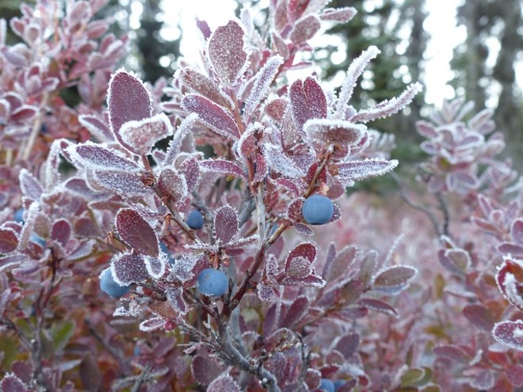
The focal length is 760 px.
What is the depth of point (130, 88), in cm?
19.5
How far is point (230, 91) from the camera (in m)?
0.204
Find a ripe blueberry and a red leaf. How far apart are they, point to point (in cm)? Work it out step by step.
Ripe blueberry: at (318, 210), depth ≈ 19.2 cm
Red leaf: at (100, 157), depth ≈ 19.2 cm
Difference across the image ≈ 5.7 cm
Depth difference = 19.2 − 19.2 = 0.0 cm
Total distance = √(difference across the image² + depth difference²) = √(5.7² + 0.0²) = 5.7 cm
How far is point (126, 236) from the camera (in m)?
0.200
